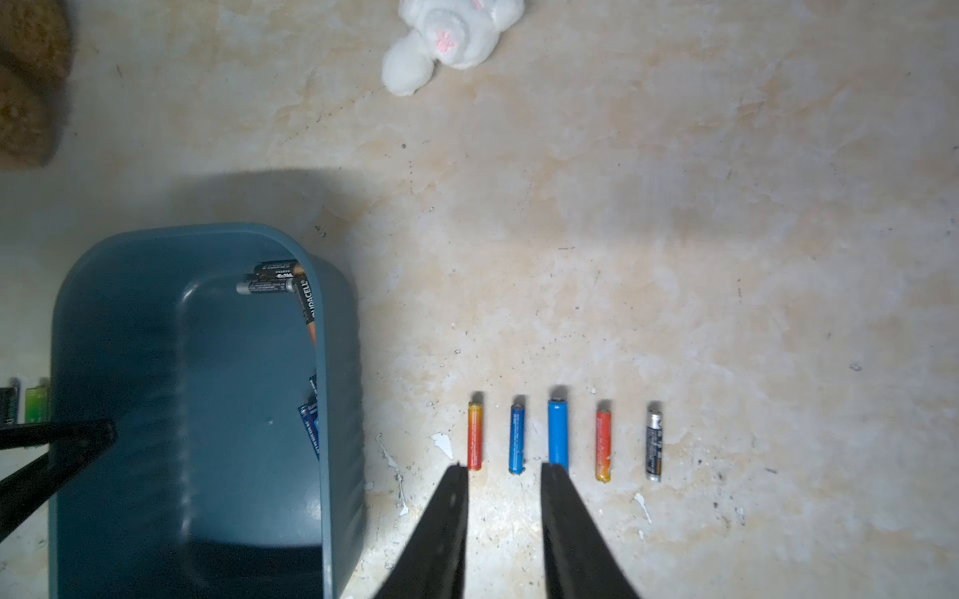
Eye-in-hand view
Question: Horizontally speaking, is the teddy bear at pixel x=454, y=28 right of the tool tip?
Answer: No

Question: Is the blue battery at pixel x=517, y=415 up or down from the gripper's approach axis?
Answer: It's down in the gripper's frame.

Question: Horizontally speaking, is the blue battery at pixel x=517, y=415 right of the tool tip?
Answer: Yes

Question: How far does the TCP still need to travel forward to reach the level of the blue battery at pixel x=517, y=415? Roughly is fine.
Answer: About 4 in along the axis.

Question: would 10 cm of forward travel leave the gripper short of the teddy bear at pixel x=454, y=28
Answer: Yes

